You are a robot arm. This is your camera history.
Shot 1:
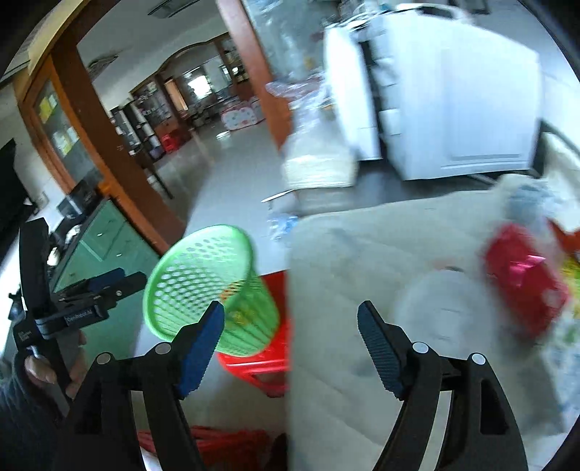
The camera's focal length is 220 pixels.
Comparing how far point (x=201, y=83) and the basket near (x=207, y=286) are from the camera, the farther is point (x=201, y=83).
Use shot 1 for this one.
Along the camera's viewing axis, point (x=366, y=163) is 1.2 feet out.
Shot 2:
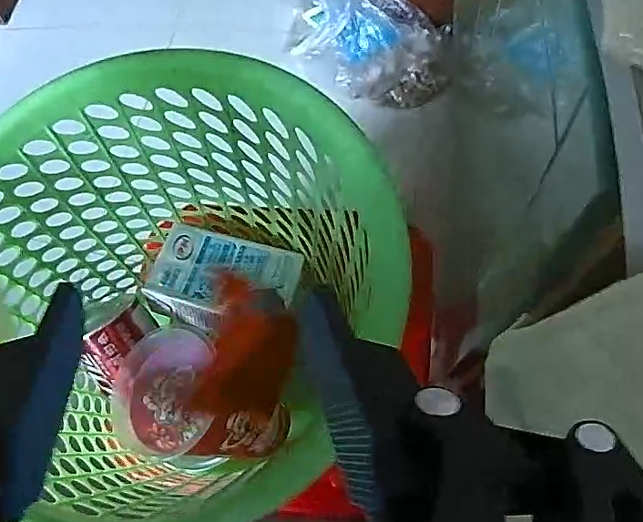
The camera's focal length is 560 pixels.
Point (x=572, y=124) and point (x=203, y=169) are 0.8 feet apart.
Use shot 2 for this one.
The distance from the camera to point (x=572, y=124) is 0.9 feet.
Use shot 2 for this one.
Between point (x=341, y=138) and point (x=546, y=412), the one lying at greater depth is point (x=341, y=138).
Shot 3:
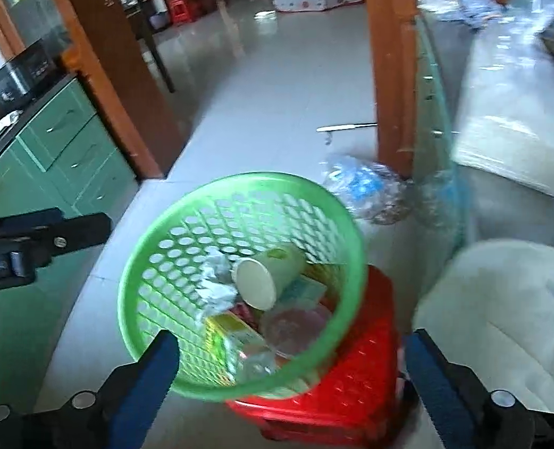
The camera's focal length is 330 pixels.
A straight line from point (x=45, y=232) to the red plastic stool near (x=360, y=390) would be 1.5 feet long.
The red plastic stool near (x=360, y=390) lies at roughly 1.4 feet from the camera.
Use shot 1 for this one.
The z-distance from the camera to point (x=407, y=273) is 0.7 feet.
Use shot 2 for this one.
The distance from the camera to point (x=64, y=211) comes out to 1.2 feet.
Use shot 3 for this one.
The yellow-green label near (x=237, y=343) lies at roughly 1.1 feet from the camera.
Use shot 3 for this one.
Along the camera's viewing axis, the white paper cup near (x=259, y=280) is 1.3 feet out.
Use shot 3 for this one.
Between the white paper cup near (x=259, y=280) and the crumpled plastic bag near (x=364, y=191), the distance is 2.8 feet.
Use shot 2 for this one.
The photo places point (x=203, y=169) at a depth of 1.2 feet.
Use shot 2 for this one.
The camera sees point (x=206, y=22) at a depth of 4.0 feet.
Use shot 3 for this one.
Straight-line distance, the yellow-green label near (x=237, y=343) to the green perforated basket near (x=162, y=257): 0.5 feet.
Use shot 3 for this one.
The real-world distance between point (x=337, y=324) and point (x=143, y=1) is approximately 18.1 feet.
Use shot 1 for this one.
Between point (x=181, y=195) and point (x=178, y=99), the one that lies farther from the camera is point (x=178, y=99).
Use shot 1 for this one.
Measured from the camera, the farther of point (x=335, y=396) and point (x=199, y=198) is point (x=199, y=198).
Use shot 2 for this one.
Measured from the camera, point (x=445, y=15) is 3.7 feet away.
